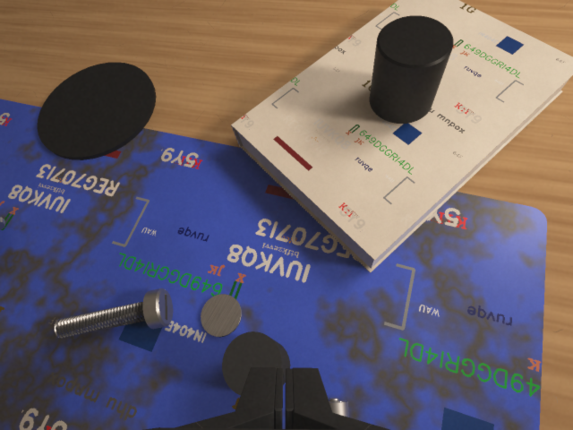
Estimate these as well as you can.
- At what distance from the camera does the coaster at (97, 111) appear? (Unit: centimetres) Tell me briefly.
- About 29.9 cm from the camera.
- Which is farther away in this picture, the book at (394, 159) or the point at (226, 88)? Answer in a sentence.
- The point at (226, 88) lies farther out.
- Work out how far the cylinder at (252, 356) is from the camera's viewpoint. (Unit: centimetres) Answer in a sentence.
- I'd say 17.1 cm.
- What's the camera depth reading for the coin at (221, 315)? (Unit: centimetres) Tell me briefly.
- Roughly 21.6 cm.
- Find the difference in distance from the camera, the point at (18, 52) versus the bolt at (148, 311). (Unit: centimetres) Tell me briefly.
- About 15.4 cm.
